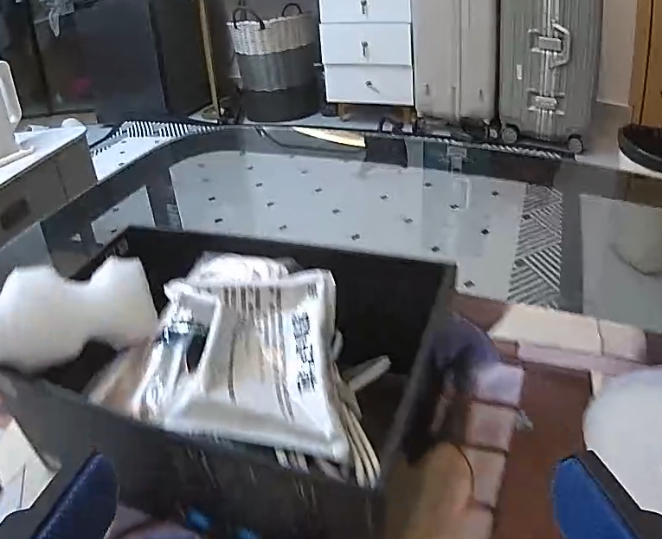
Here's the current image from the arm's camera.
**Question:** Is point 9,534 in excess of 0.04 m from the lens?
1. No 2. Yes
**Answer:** 2

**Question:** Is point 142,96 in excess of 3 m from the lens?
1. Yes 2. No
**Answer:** 2

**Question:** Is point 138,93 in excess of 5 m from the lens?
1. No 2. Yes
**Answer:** 1

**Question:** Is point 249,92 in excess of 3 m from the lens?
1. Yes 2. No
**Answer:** 2

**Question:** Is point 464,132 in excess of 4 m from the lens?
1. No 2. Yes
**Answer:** 1

